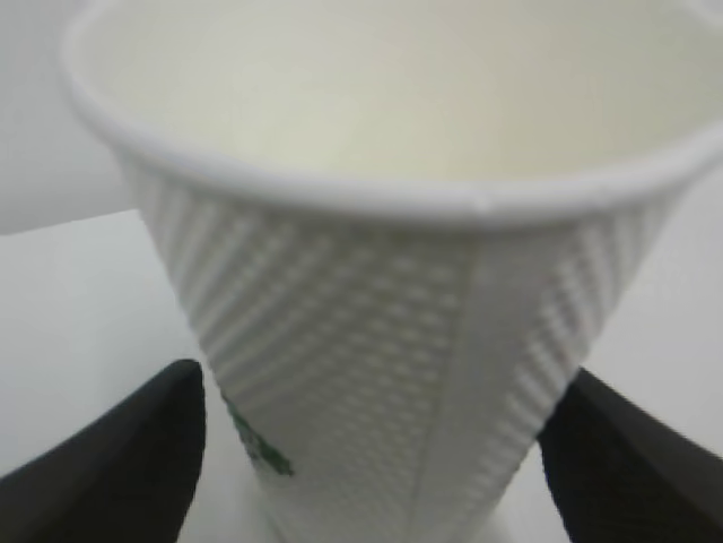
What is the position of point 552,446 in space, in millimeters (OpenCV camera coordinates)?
(38, 38, 111)

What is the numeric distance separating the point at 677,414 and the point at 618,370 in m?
0.020

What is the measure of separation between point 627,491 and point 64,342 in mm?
169

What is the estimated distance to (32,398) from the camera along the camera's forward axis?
6.52 inches

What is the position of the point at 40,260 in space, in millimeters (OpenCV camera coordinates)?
(-123, 3, 215)

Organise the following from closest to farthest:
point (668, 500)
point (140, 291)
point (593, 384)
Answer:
point (668, 500), point (593, 384), point (140, 291)

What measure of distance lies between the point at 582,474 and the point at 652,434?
0.058 ft

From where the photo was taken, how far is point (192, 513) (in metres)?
0.141

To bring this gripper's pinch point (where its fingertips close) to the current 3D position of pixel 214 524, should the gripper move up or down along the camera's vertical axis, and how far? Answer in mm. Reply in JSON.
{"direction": "down", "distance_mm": 35}

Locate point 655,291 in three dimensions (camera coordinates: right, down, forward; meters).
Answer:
(0.110, 0.014, 0.210)

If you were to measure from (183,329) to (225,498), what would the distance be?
64 mm

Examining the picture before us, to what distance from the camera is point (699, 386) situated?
0.176 m

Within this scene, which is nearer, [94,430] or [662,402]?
[94,430]

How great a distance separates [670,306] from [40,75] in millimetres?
255

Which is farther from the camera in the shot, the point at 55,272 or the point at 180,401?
the point at 55,272

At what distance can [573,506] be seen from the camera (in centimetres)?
10.3

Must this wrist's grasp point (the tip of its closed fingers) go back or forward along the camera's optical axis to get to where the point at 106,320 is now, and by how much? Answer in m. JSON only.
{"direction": "forward", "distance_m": 0.070}

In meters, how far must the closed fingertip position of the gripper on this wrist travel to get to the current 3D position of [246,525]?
0.051

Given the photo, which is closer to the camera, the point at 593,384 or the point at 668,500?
the point at 668,500

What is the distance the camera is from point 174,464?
10.3 cm

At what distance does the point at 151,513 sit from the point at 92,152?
0.195m

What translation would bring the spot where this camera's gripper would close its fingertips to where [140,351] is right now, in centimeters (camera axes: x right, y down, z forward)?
(-7.4, 0.0, 6.0)

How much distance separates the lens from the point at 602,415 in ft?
0.301

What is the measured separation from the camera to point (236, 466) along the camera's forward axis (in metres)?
0.152

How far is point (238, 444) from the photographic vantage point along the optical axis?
0.158 metres

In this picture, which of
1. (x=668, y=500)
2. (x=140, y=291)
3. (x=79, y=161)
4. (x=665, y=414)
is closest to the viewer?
(x=668, y=500)

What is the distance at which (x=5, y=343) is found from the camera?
182 millimetres
